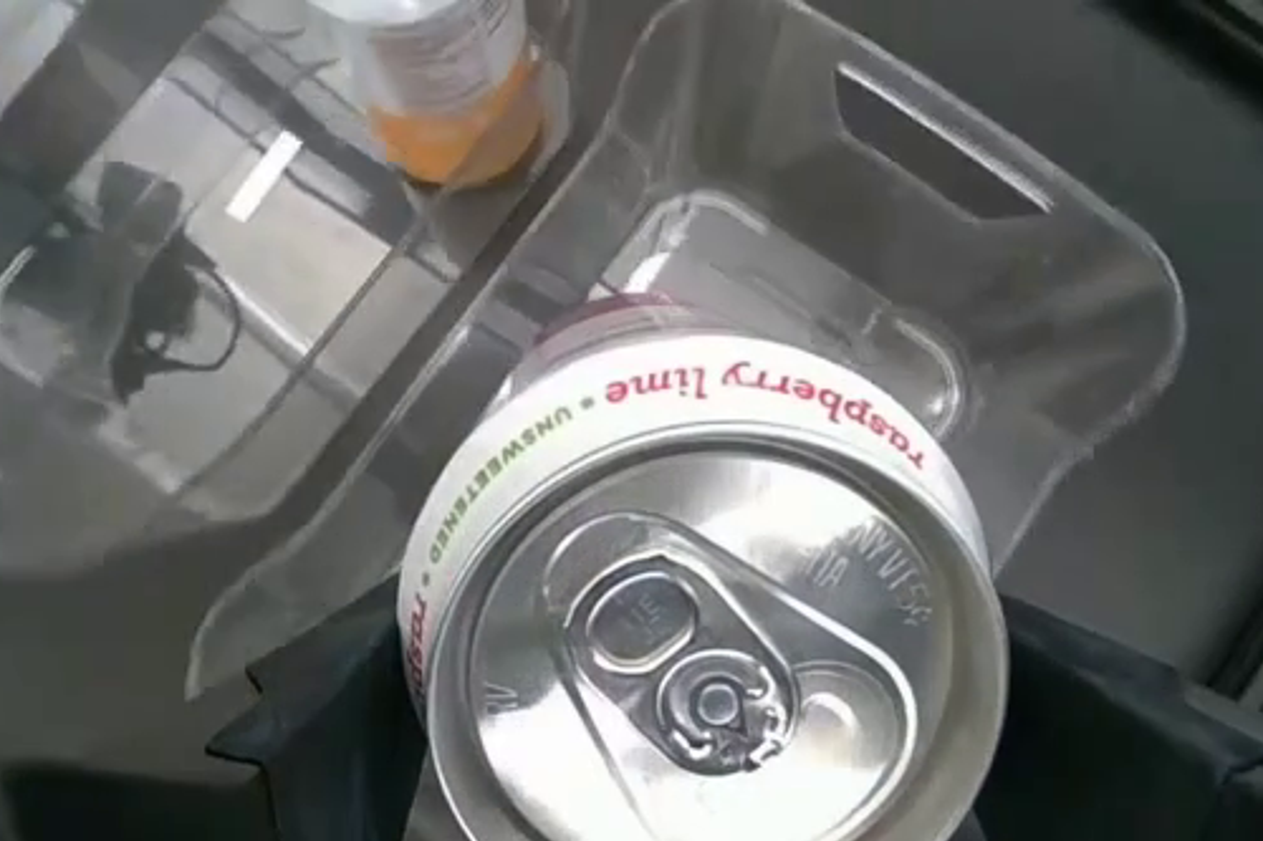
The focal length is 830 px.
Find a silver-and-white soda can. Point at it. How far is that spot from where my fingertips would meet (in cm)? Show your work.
Where the fingertips would meet: at (693, 602), depth: about 10.9 cm
Silver-and-white soda can: at (706, 635), depth: about 8.6 cm
Ahead = object depth - fingertip depth = 8.6 - 10.9 = -2.3 cm
Right of the fingertips: about -0.1 cm
Down from the fingertips: about 0.0 cm
Total distance = sqrt(ahead^2 + right^2 + down^2) = sqrt((-2.3)^2 + (-0.1)^2 + 0.0^2) = 2.3 cm
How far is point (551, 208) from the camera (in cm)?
33.3
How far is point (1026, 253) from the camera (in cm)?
34.3
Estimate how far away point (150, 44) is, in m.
0.333
